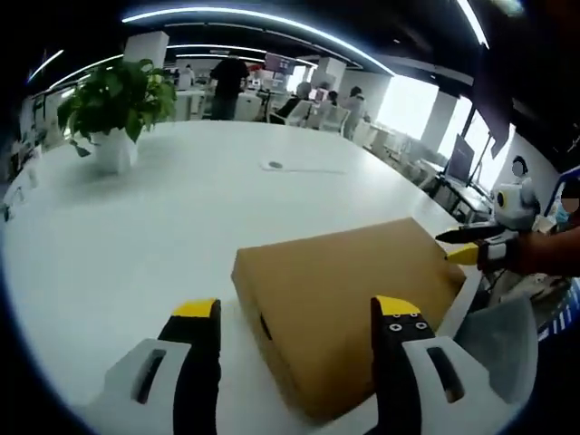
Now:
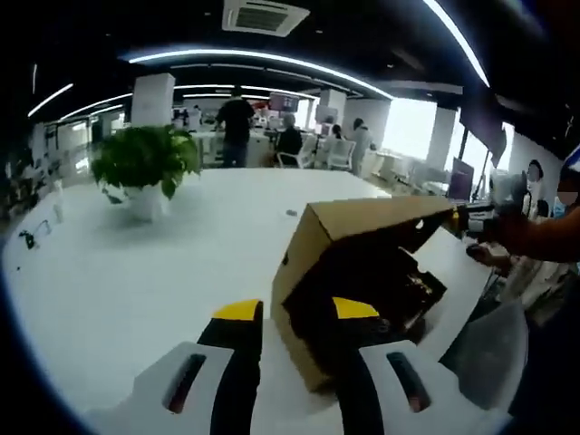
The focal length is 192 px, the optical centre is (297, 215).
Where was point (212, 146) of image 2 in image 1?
[201, 105]
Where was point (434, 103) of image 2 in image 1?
[436, 87]
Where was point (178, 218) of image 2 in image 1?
[147, 167]
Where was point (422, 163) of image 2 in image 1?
[416, 142]
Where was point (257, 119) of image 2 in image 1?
[251, 81]
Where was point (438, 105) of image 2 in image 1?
[439, 89]
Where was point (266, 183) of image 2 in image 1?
[251, 135]
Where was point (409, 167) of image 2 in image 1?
[402, 144]
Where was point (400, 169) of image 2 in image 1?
[392, 145]
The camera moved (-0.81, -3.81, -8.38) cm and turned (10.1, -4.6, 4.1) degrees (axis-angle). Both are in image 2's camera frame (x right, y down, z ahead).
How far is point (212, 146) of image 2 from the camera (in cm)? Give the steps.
Match in image 1: (201, 105)
Lens distortion: too large to triangulate
Estimated depth ≈ 287.6 cm
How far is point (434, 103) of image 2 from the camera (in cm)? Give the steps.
Match in image 1: (436, 87)
Lens distortion: too large to triangulate
Estimated depth ≈ 349.4 cm
